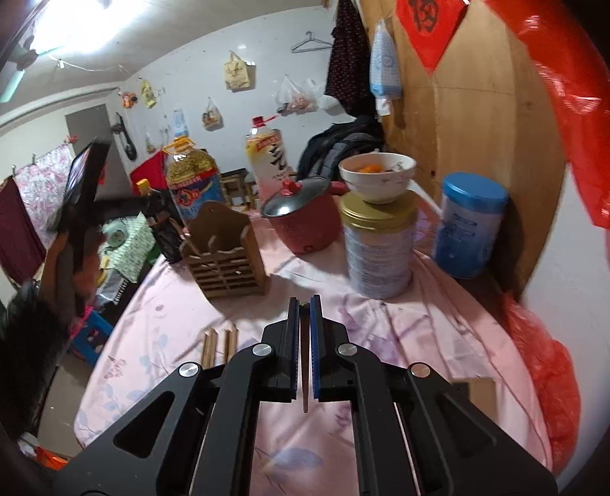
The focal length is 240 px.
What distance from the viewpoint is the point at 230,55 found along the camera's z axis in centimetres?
182.2

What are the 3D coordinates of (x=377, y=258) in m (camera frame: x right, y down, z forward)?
(0.114, 0.023, 0.362)

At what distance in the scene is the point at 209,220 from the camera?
1.460 feet

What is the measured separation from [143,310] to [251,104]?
93.98 inches

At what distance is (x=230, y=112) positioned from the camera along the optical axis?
7.277 feet

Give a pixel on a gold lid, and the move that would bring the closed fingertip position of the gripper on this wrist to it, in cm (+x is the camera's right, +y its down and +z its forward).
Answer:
[362,211], offset (8.4, -8.4, 21.3)

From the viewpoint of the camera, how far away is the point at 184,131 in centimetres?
230.8

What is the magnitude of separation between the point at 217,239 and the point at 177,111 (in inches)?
105.60

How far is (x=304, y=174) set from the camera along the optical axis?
1.23 m

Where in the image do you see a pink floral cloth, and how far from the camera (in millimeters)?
[381, 327], 358 millimeters

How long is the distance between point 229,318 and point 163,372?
0.18 m

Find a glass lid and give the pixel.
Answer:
(305, 192)

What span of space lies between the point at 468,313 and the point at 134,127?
3.56 metres

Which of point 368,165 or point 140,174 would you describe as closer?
point 368,165

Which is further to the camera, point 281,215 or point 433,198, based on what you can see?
point 433,198

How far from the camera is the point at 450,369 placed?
0.849 ft

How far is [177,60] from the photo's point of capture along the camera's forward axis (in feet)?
5.84

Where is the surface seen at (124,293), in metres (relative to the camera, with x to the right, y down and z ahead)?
(-1.468, 0.402, 1.454)

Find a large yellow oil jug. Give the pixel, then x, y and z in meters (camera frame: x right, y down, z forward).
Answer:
(192,183), at (-0.319, -0.171, 0.592)

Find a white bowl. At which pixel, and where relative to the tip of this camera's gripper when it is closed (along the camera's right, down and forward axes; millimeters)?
(376, 177), offset (93, -126, 167)

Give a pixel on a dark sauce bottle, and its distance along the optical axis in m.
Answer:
[160,225], 0.579 m

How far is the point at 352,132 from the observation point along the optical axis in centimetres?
104.3

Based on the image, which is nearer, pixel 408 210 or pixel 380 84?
pixel 408 210
